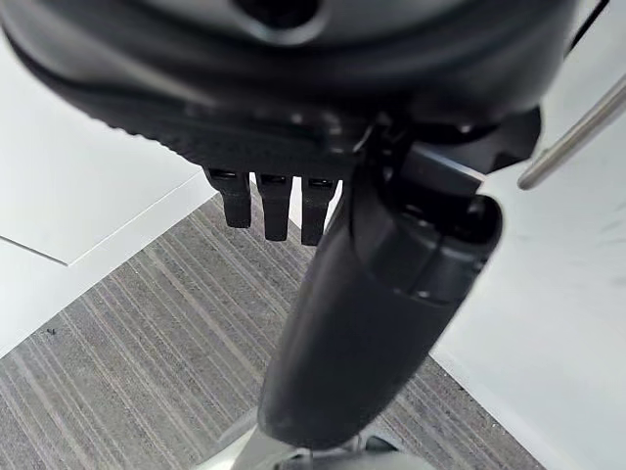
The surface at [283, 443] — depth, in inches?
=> Looks like 3.8 in.
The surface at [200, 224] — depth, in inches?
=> Looks like 30.8 in.
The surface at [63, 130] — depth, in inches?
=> Looks like 16.9 in.
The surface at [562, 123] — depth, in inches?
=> Looks like 4.9 in.
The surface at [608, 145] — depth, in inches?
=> Looks like 4.8 in.
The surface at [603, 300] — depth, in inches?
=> Looks like 7.4 in.
